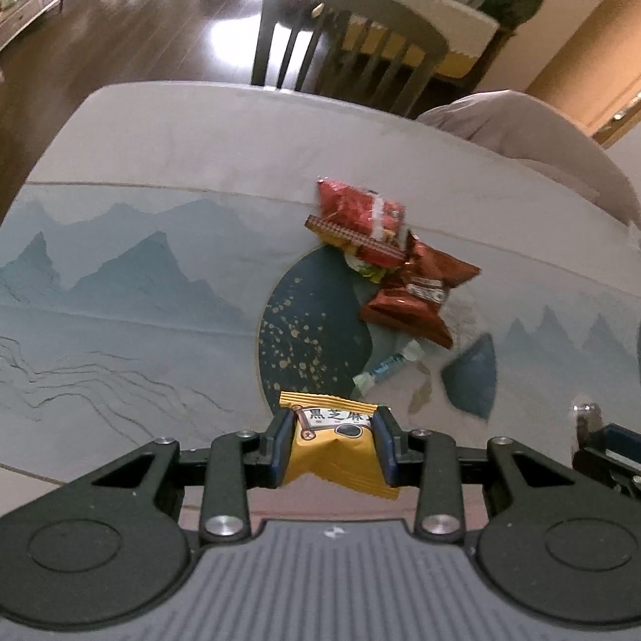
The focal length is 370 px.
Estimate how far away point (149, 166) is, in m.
0.330
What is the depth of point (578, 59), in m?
1.374
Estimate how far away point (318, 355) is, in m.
0.321
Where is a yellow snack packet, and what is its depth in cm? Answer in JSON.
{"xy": [333, 446], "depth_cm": 13.5}
